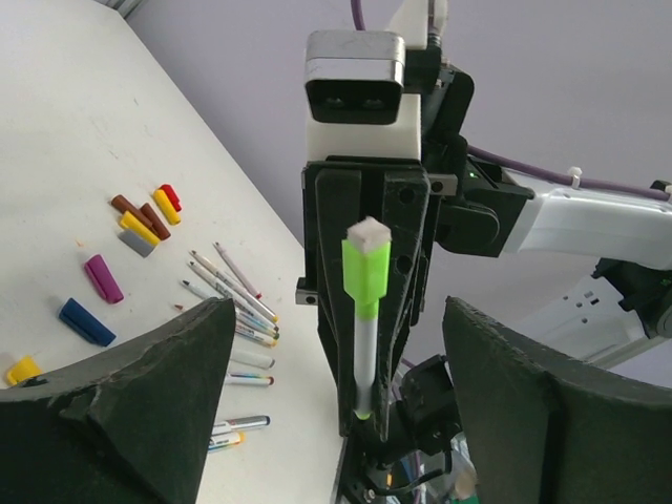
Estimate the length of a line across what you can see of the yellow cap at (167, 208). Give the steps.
Physical span ≈ 4.3 cm
Opposite edges: (156, 191), (177, 224)
Span in the image = √((177 − 156)² + (224 − 191)²) = 39 px
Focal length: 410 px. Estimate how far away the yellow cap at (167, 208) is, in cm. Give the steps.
Distance from the camera = focal length × physical span / span in the image = 410 × 4.3 / 39 = 45.2 cm
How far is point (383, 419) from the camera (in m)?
0.186
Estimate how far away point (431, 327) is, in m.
0.799
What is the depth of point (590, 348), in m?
0.411
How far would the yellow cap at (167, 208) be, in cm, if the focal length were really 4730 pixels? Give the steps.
Distance from the camera = focal length × physical span / span in the image = 4730 × 4.3 / 39 = 521.5 cm
